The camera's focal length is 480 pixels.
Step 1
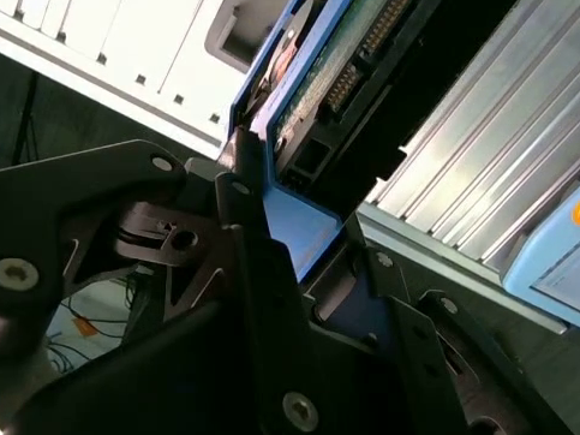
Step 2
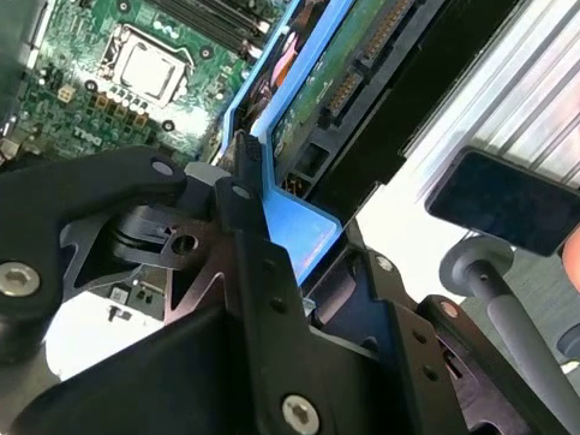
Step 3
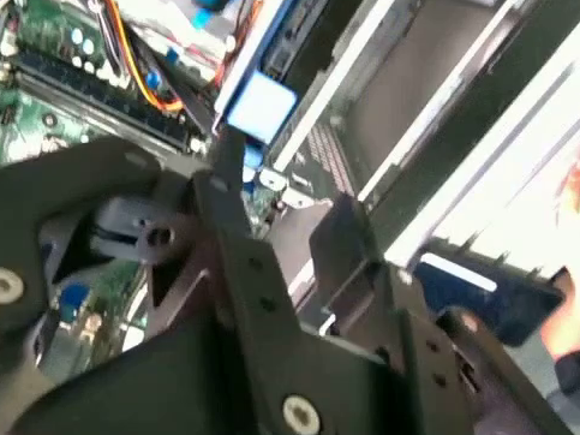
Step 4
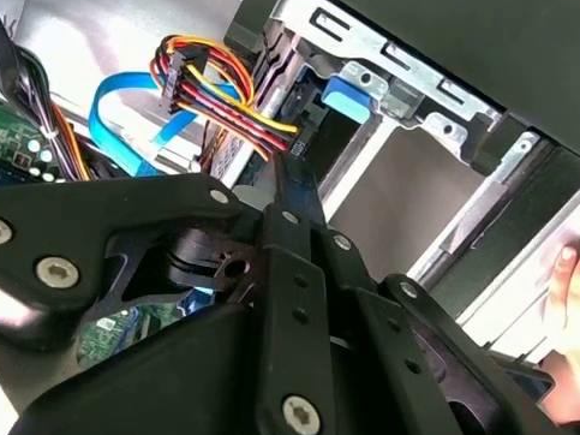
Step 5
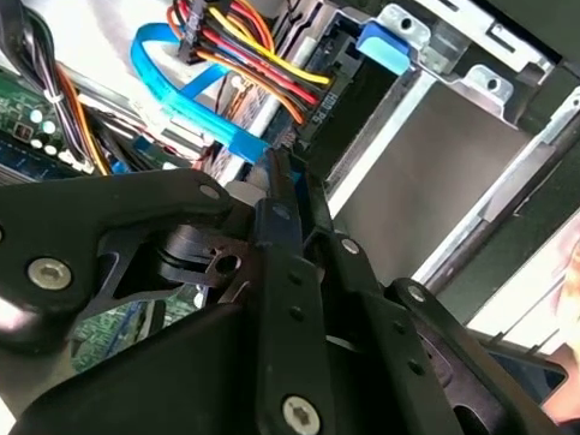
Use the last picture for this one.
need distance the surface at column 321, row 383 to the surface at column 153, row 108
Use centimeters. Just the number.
20.9

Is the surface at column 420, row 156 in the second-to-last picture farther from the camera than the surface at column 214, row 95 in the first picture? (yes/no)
No.

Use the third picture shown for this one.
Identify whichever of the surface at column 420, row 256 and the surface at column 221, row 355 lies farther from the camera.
surface at column 420, row 256

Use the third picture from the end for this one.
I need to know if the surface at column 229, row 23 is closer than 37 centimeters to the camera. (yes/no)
Yes.

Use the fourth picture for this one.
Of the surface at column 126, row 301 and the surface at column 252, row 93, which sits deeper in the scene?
surface at column 252, row 93

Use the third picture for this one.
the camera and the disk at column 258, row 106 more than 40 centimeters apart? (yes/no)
No.

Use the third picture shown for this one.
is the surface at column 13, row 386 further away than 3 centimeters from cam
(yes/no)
Yes.

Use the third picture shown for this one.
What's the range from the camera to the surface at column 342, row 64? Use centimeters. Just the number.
20.8

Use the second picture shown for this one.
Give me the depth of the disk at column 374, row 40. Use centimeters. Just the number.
12.8

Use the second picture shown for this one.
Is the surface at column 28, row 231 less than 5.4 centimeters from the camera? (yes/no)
No.

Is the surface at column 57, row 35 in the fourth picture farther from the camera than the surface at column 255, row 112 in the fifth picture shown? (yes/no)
Yes.

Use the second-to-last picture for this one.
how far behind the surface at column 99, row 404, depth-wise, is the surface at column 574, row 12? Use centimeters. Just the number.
8.1

